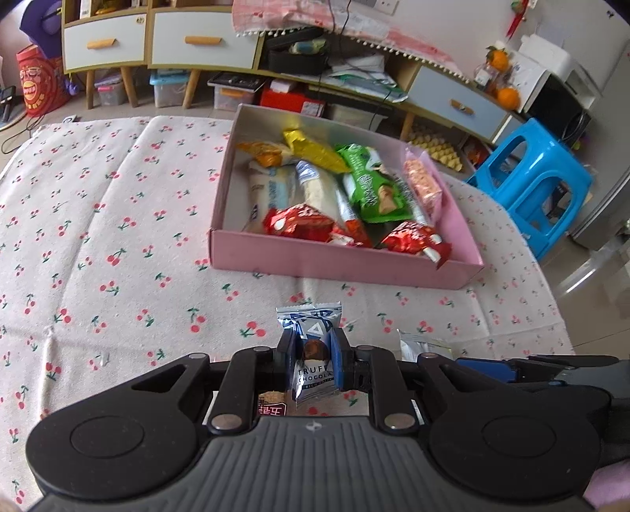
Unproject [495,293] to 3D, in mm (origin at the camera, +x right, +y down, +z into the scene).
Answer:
(223, 32, 305)

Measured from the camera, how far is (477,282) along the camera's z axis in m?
0.305

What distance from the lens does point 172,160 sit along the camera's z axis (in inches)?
10.81

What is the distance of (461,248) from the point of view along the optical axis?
28.7 cm

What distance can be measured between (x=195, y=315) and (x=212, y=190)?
129 millimetres

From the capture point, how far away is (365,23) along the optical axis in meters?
0.709

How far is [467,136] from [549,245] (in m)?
0.774

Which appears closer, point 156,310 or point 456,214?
point 156,310

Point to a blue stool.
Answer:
(536, 185)

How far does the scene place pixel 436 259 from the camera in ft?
0.748

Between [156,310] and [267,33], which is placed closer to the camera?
[156,310]

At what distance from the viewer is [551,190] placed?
0.895 meters

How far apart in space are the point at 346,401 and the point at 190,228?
18.7cm

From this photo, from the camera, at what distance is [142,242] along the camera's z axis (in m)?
0.213

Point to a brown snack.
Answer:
(272, 406)

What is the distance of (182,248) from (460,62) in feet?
4.255

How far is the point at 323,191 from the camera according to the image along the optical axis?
26.9cm

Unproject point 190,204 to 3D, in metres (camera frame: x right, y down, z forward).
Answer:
(-0.112, -0.058, 0.249)

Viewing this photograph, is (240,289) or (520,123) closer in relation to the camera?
(240,289)
